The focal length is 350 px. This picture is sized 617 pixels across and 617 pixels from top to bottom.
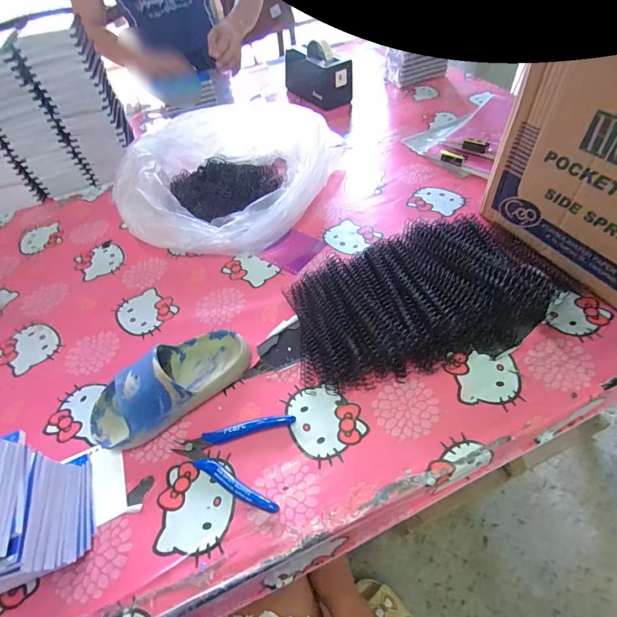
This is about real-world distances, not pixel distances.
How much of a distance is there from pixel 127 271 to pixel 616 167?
0.628 m

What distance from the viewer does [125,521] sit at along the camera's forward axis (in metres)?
0.330

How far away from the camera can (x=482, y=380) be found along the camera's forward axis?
380 millimetres

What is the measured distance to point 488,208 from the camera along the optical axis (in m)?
0.524

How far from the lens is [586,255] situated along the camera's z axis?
0.418 m

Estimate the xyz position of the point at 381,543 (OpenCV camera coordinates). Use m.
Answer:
(0.203, 0.657, 0.991)

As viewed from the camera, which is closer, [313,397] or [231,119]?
[313,397]

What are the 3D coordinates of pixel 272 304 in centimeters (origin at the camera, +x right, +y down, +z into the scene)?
(-4.8, -0.6, 47.8)

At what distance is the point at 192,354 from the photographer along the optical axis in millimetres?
425

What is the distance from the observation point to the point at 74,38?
56.3 centimetres

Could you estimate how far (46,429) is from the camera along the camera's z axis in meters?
0.396

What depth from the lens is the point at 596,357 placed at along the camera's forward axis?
379 mm

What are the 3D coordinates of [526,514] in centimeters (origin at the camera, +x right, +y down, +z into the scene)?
(61.9, 58.6, 100.8)

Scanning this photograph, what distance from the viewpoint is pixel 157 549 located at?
311 mm

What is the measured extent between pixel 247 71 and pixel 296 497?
3.841 ft

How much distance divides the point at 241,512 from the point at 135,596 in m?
0.100

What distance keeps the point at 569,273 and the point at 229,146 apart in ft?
1.881

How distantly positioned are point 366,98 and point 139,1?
2.227 ft

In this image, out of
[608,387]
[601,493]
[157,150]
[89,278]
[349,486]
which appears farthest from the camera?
[601,493]

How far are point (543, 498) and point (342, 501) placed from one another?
1.049 metres

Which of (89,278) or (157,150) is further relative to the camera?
(157,150)

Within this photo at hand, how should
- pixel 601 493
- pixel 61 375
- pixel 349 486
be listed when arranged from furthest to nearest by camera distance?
1. pixel 601 493
2. pixel 61 375
3. pixel 349 486

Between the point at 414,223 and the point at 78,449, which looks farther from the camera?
the point at 414,223
